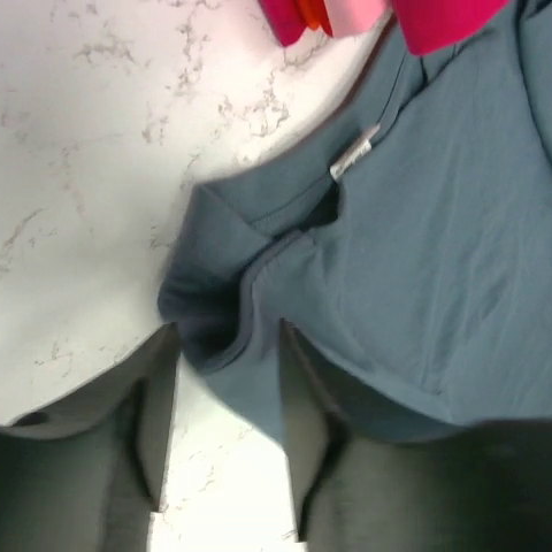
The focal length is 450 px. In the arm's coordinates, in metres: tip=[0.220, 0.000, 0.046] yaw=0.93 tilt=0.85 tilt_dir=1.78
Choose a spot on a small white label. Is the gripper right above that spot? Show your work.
Small white label: pixel (358, 150)
Where the gripper would land: (170, 304)
Offset right in the picture ≈ 0.104 m
Offset up in the picture ≈ 0.059 m
Picture right, in the arm's axes = (cos(yaw), sin(yaw)) = (cos(0.93), sin(0.93)) = (0.598, 0.802)
Picture up, in the arm's axes = (-sin(yaw), cos(yaw)) = (-0.802, 0.598)
Move = offset right · picture right + offset up · picture up = 0.104 · (0.598, 0.802) + 0.059 · (-0.802, 0.598) = (0.015, 0.119) m
Goal = tip + move = (0.220, 0.000) + (0.015, 0.119) = (0.235, 0.119) m
Length of the move = √(0.015² + 0.119²) = 0.120 m
Lined up (within 0.02 m)? 0.120 ≥ 0.02, so no
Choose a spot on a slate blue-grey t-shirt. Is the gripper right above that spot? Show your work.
Slate blue-grey t-shirt: pixel (429, 269)
Where the gripper would land: (170, 304)
Offset right in the picture ≈ 0.195 m
Offset up in the picture ≈ -0.018 m (measured in the arm's xy plane; from this camera angle, the point appears above the landing spot)
Picture right, in the arm's axes = (cos(yaw), sin(yaw)) = (cos(0.93), sin(0.93)) = (0.598, 0.802)
Picture up, in the arm's axes = (-sin(yaw), cos(yaw)) = (-0.802, 0.598)
Move = offset right · picture right + offset up · picture up = 0.195 · (0.598, 0.802) + (-0.018) · (-0.802, 0.598) = (0.131, 0.146) m
Goal = tip + move = (0.220, 0.000) + (0.131, 0.146) = (0.351, 0.146) m
Length of the move = √(0.131² + 0.146²) = 0.196 m
Lined up (within 0.02 m)? 0.196 ≥ 0.02, so no
